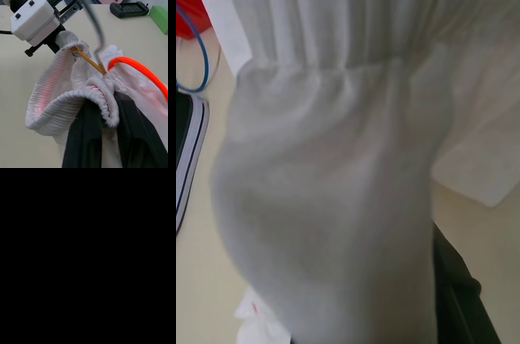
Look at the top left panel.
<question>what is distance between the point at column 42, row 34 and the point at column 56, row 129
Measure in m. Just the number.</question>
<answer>0.102</answer>
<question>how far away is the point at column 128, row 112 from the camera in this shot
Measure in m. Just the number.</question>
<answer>0.064</answer>
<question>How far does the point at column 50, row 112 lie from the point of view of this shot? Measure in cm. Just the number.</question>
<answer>8.7</answer>
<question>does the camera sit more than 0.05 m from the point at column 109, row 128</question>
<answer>yep</answer>
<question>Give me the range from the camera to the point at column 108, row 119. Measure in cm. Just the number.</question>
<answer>6.5</answer>
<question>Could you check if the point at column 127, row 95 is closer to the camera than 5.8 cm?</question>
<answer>nope</answer>
